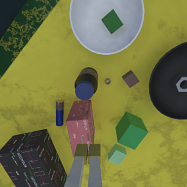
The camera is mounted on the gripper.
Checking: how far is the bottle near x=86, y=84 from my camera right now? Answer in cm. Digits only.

22.5

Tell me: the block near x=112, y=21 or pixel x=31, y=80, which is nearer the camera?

block near x=112, y=21

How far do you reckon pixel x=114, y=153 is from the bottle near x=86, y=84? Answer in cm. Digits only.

23.3

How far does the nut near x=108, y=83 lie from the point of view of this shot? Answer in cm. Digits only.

32.1

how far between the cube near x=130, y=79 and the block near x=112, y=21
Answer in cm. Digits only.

11.6

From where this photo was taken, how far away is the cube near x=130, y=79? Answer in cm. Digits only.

29.6

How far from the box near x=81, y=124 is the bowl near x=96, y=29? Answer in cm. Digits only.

18.8

